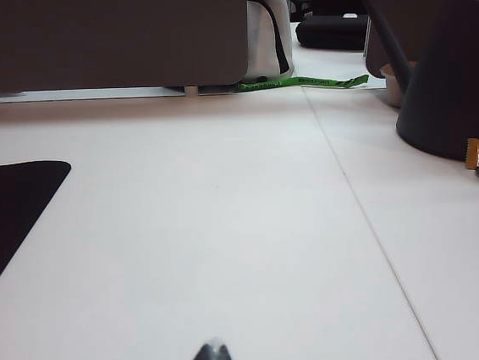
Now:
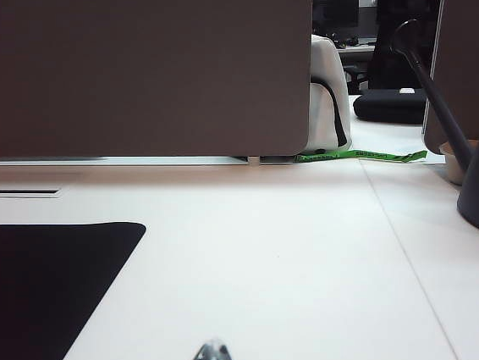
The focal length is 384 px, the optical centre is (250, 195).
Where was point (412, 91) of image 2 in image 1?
[355, 15]
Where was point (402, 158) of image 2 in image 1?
[344, 84]
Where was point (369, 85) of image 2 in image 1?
[313, 13]
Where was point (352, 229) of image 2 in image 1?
[294, 156]
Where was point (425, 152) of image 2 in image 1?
[366, 77]
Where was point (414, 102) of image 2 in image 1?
[356, 26]
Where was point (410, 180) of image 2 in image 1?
[351, 105]
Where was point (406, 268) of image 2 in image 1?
[347, 191]
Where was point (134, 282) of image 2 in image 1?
[59, 224]
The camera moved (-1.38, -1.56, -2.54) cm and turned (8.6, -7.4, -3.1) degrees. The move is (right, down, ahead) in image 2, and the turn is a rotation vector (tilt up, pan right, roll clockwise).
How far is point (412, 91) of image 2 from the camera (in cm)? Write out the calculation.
Match in image 1: (355, 15)
Lens distortion: small
Without the rotation = (355, 15) rotated by (-8.6, 7.4, 3.1) degrees = (411, 82)
Parallax in y = 82 − 91 = -9 px, too small to triangulate
Depth ≈ 115.7 cm
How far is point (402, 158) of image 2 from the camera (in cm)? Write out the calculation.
Match in image 1: (344, 84)
Lens distortion: small
Without the rotation = (344, 84) rotated by (-8.6, 7.4, 3.1) degrees = (399, 148)
Parallax in y = 148 − 158 = -10 px
Pixels from centre = 148 − 195 = -47 px
Depth = (focal length × move down − pixels from centre × move ahead) / parallax = (384 × (-1.56) − (-47) × (-2.54)) / (-10) = (-599.04 − 119.38) / (-10) = -718.42 / (-10) = 71.8 cm
